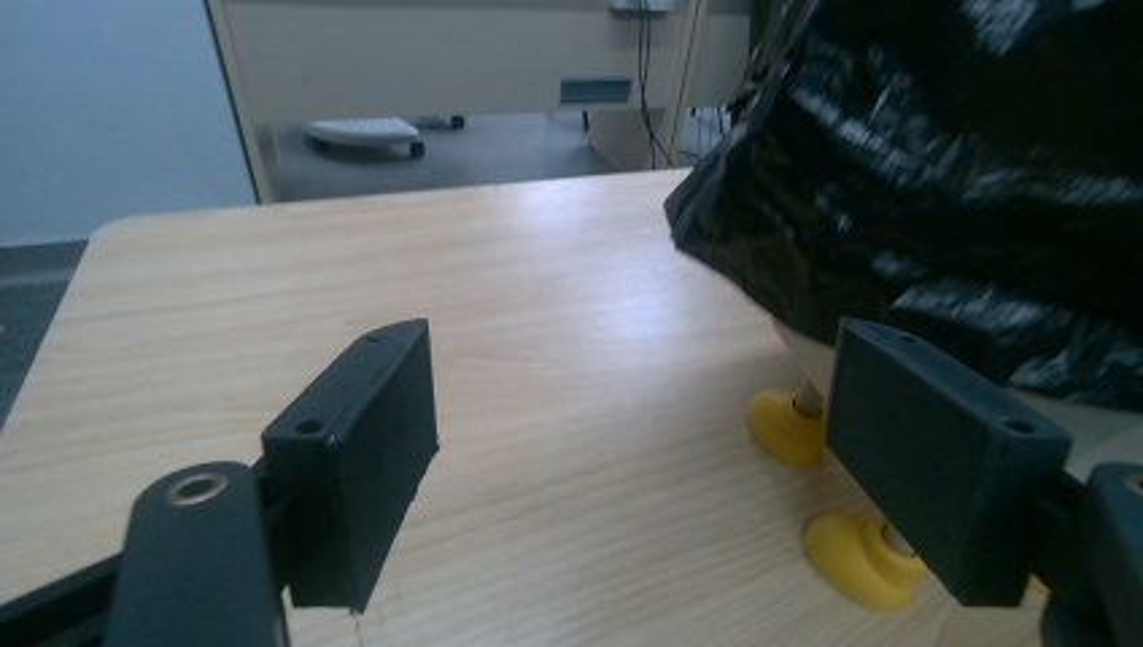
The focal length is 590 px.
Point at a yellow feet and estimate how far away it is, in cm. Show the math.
Position in the image: (874, 572)
Opposite edges: (834, 585), (882, 538)
Size in pixels = √((882 − 834)² + (585 − 538)²) = 67 px
True size ≈ 2.9 cm
Distance from the camera = focal length × true size / size in pixels = 590 × 2.9 / 67 = 25.5 cm
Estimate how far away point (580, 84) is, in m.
1.585
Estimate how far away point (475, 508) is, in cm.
26.8
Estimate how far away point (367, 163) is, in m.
1.959
